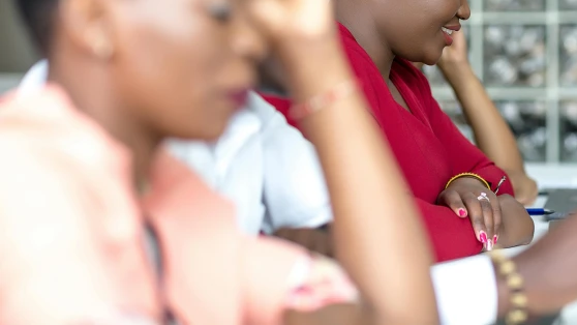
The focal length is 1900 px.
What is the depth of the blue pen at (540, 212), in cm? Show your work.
Edges: (526, 211), (554, 211)
Actual size across the line of sight ≈ 3.1 cm
Apparent size = 554 - 526 = 28 px
Distance = focal length * actual size / apparent size = 1900 * 3.1 / 28 = 210.4 cm
